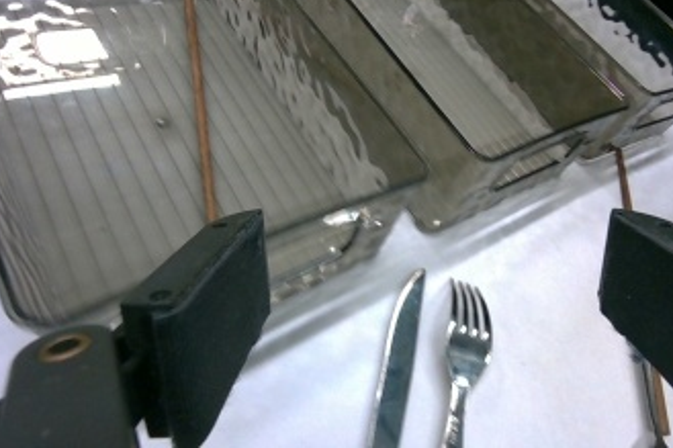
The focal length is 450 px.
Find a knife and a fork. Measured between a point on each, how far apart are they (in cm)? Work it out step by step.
Knife: pixel (395, 371), depth ≈ 21.9 cm
Fork: pixel (469, 348), depth ≈ 22.7 cm
Gap across the image ≈ 3.9 cm
Depth gap = 22.7 - 21.9 = 0.8 cm
Straight-line distance = sqrt(gap across the image^2 + depth gap^2) = sqrt(3.9^2 + 0.8^2) = 4.0 cm
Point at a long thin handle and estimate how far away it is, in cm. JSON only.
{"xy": [457, 401], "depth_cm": 21.9}
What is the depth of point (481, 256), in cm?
28.3
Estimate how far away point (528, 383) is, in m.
0.243
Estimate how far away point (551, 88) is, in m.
0.345
